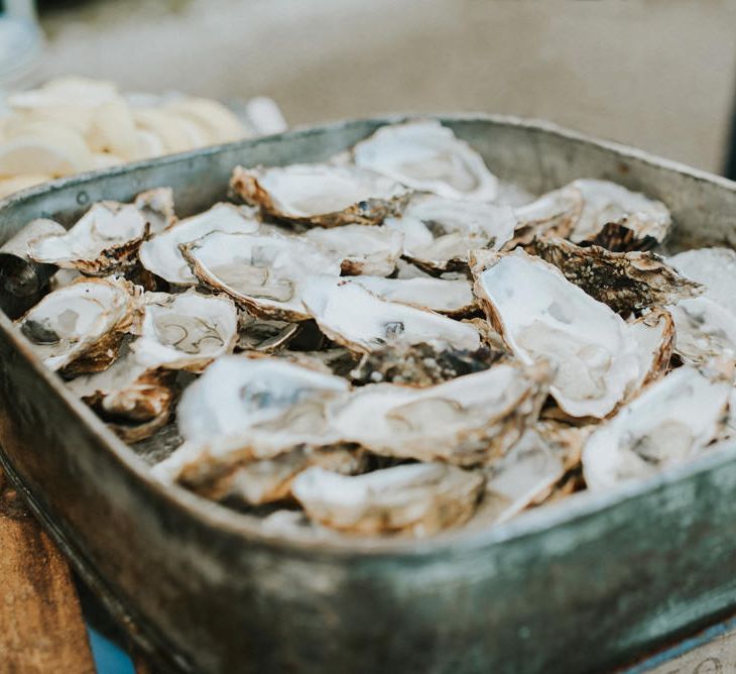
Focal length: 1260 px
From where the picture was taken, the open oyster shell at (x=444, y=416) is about 56.3 centimeters away.
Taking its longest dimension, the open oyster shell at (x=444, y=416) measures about 9.3 centimeters.
